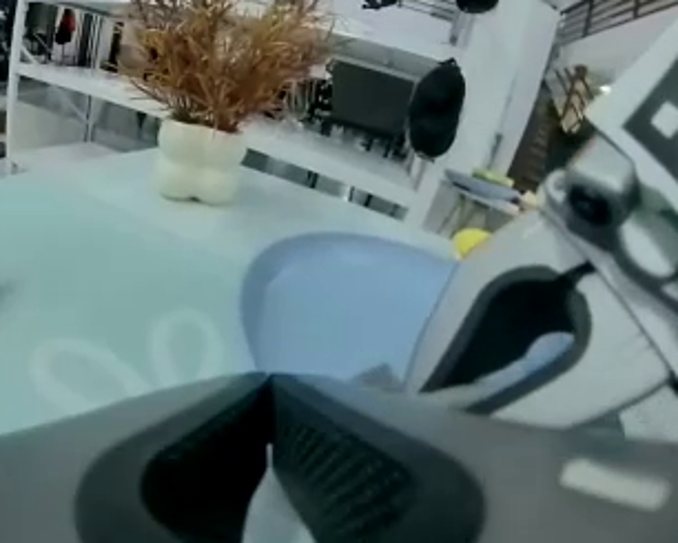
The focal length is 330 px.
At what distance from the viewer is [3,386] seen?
0.10m

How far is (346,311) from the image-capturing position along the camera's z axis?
0.786 feet

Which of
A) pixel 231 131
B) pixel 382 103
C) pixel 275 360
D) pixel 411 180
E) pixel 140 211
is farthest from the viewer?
pixel 382 103

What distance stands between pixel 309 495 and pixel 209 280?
0.17 m

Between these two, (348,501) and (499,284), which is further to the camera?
(499,284)

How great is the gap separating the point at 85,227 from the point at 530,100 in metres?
3.79

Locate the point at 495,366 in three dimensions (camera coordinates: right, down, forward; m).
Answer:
(0.074, 0.046, 0.159)

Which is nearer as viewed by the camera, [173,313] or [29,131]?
[173,313]

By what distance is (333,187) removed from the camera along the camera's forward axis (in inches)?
81.51

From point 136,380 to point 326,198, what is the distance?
1.263 ft

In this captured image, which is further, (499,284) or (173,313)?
(173,313)

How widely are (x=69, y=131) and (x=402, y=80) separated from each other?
2.19 meters

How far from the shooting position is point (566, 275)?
0.427 feet

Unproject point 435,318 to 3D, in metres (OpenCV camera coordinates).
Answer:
(0.046, 0.022, 0.163)

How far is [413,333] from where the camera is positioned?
0.25 m

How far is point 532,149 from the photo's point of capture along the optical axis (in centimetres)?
332.0

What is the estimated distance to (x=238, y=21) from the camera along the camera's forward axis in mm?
218

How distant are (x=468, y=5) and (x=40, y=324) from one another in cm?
108.4

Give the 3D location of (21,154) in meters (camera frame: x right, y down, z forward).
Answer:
(-1.712, -0.582, 1.215)

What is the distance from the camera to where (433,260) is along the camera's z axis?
1.026 ft

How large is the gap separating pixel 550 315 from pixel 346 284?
0.14m

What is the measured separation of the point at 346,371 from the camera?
19.2 cm

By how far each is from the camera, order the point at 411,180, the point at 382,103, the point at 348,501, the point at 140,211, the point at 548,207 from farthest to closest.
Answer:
the point at 382,103, the point at 411,180, the point at 140,211, the point at 548,207, the point at 348,501
